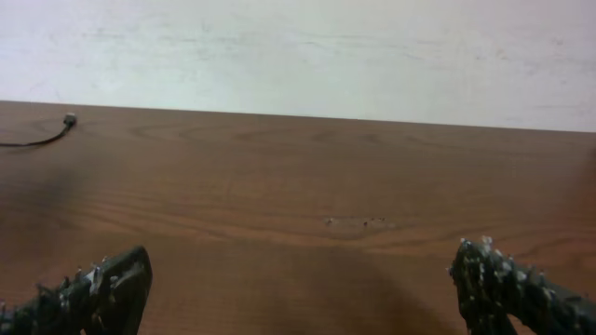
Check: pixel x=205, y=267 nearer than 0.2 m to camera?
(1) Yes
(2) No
(2)
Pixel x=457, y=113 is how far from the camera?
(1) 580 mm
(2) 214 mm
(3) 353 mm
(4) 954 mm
(1)
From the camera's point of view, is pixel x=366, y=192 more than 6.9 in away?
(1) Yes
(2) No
(1)
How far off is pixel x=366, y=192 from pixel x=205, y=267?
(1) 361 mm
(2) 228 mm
(2)
